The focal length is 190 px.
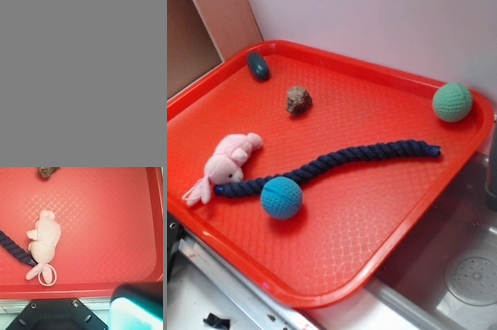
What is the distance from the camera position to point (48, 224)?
265 mm

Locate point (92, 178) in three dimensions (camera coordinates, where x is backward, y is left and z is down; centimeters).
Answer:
(-31.1, -1.9, -11.4)

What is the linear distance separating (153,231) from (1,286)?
0.839 ft

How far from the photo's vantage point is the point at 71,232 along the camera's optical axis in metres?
0.301

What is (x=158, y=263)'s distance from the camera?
32.8cm

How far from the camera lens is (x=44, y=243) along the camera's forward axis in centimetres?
26.1

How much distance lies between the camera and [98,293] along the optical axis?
0.294m

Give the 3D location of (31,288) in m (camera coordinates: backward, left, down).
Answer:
(-0.276, 0.072, 0.060)

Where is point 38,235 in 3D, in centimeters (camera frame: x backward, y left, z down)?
(-26.0, 5.8, -1.8)

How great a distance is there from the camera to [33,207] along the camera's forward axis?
0.288 m

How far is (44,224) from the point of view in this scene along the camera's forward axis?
0.864ft

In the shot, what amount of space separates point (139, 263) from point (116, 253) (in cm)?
4.0

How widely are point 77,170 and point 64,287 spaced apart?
18.7 centimetres

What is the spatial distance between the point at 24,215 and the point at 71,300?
145mm

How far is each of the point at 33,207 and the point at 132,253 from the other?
17.2 centimetres

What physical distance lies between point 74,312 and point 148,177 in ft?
0.810

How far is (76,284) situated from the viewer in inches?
11.83

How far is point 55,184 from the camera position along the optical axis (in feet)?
0.975
